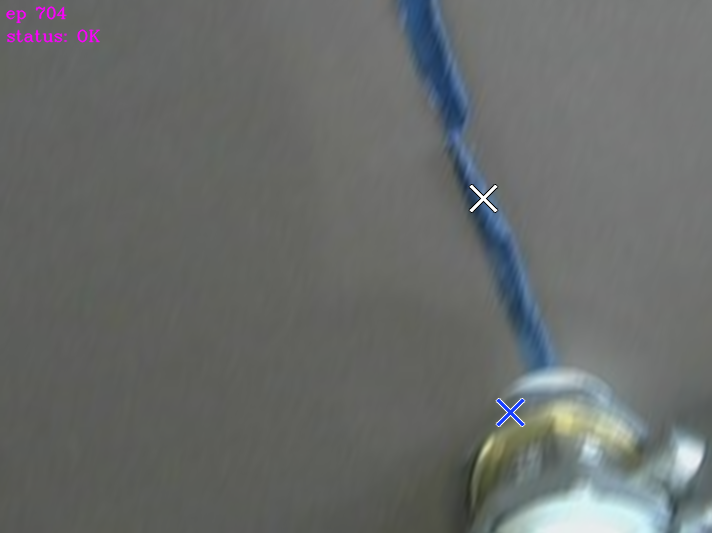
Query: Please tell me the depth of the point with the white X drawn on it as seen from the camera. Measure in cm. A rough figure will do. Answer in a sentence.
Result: Looking through the camera, the point with the white X drawn on it is about 28 centimeters away.
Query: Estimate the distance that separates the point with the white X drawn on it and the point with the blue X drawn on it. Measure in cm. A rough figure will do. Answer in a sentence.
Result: The point with the white X drawn on it and the point with the blue X drawn on it are 5 centimeters apart.
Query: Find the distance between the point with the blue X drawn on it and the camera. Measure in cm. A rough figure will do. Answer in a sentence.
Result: The point with the blue X drawn on it lies at roughly 27 centimeters from the camera.
